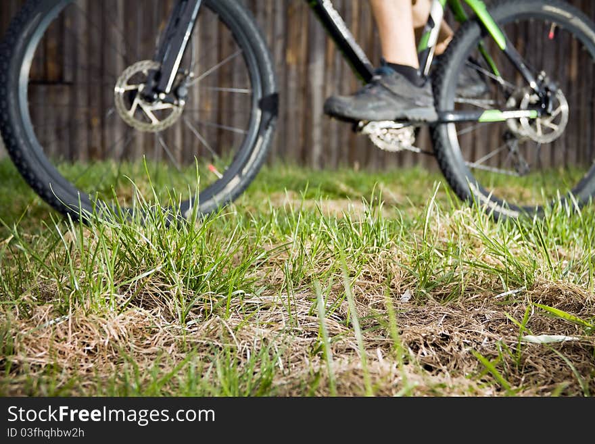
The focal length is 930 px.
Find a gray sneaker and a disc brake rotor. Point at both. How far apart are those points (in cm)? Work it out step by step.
Gray sneaker: pixel (385, 101), depth ≈ 234.4 cm
Disc brake rotor: pixel (140, 105), depth ≈ 231.5 cm
Gap across the image ≈ 61.6 cm
Depth gap = 234.4 - 231.5 = 2.9 cm
Total distance = √(gap across the image² + depth gap²) = √(61.6² + 2.9²) = 61.7 cm
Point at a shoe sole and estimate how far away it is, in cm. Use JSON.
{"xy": [378, 117], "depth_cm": 234.3}
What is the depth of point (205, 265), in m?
1.78
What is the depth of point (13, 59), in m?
2.14
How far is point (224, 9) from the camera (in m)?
2.34
